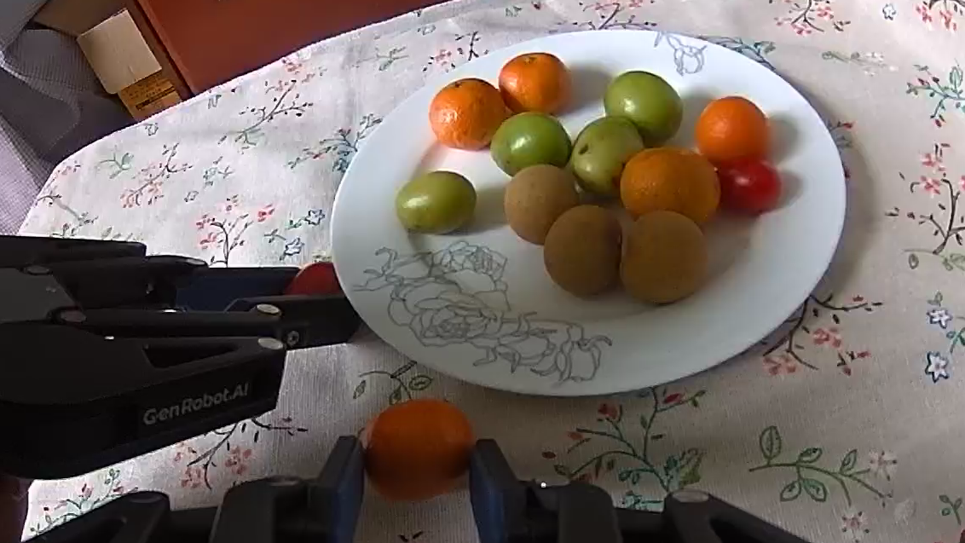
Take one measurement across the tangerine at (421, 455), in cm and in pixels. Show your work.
Physical span ~ 2.3 cm
Edges: (411, 401), (429, 498)
Apparent span = sqrt((429 - 411)**2 + (498 - 401)**2) = 99 px
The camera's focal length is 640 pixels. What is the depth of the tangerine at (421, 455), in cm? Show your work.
Distance = focal length * physical span / apparent span = 640 * 2.3 / 99 = 14.9 cm
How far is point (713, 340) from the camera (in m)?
0.174
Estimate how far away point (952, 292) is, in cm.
15.8
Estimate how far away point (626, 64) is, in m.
0.277
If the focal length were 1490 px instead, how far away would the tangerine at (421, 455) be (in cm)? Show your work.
Distance = focal length * physical span / apparent span = 1490 * 2.3 / 99 = 34.6 cm
